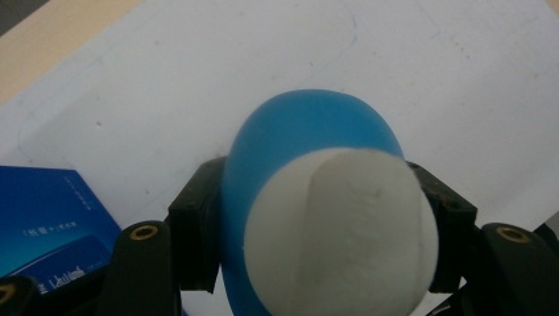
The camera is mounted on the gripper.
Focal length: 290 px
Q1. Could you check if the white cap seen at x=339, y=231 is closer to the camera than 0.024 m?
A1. No

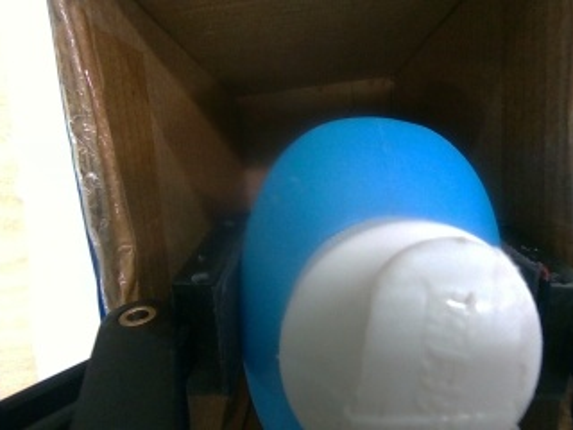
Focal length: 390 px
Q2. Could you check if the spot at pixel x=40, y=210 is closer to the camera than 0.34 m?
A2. Yes

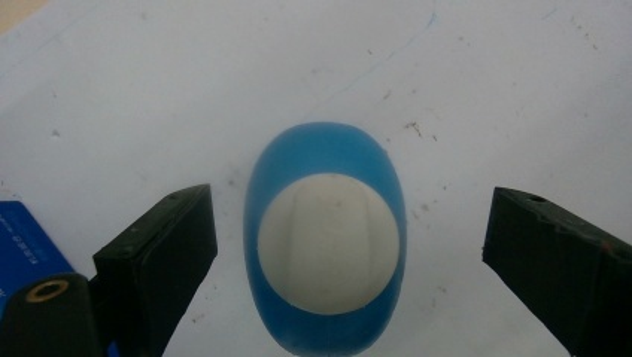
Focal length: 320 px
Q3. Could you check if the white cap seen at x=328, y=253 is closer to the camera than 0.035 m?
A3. No

